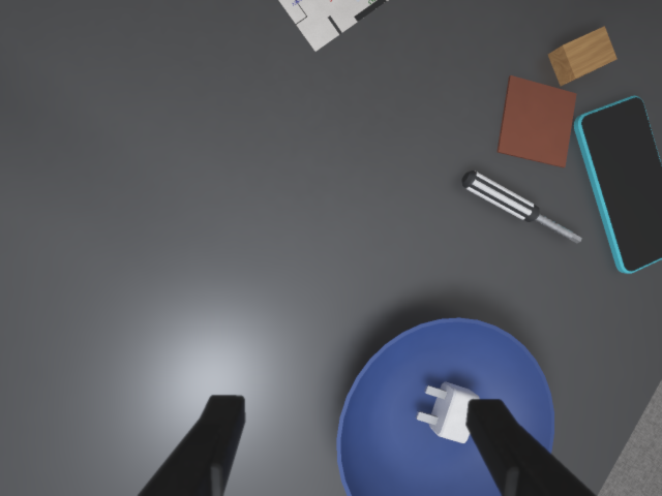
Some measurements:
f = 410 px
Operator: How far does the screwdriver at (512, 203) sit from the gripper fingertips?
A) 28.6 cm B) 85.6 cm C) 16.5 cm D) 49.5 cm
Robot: A)
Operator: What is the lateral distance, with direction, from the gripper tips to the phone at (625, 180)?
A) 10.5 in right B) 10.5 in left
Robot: A)
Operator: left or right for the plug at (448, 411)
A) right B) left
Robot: A)
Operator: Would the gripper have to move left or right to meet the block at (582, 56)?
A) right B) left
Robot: A)
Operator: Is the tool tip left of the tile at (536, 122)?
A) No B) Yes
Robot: B)
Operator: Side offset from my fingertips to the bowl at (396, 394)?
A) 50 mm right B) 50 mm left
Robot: A)
